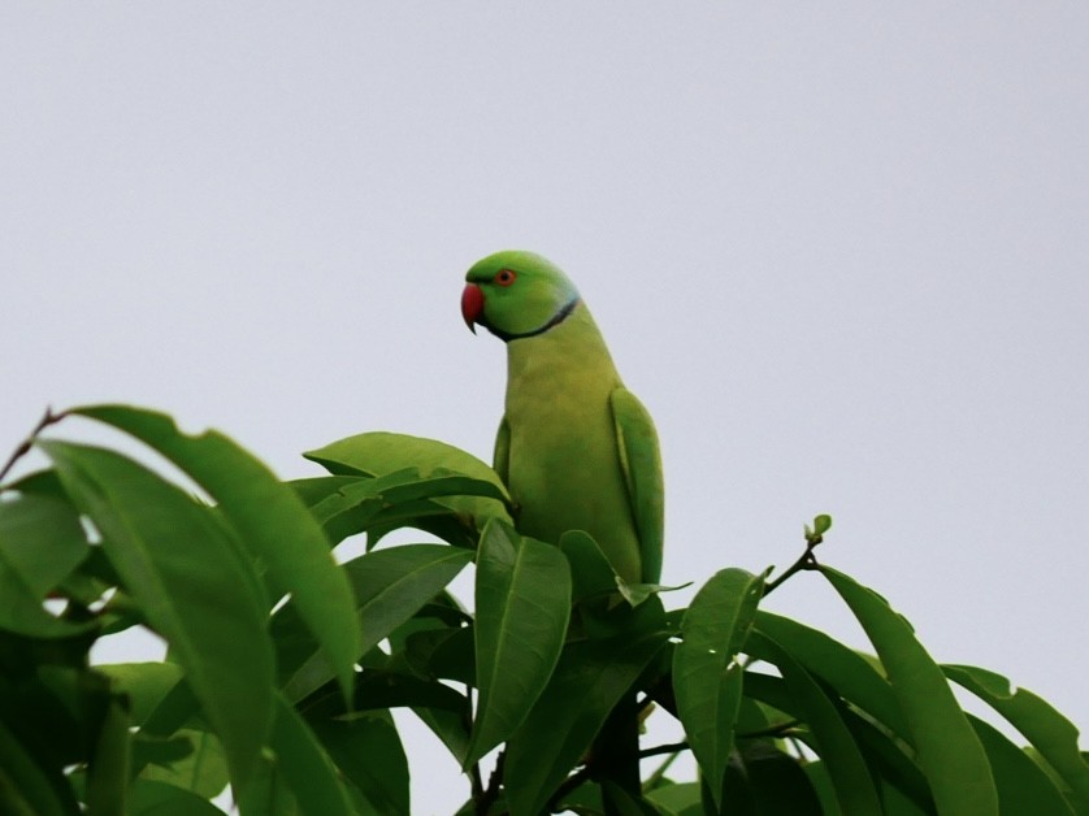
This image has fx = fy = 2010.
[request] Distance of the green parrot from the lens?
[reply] Around 96 cm.
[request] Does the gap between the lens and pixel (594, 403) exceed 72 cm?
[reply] Yes.
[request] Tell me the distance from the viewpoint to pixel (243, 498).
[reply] Around 57 cm.
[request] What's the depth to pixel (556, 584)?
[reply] Around 71 cm.
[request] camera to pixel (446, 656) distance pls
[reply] Around 77 cm.
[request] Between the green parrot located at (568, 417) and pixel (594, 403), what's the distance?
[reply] Around 2 cm.
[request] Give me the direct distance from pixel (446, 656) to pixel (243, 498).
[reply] Around 22 cm.
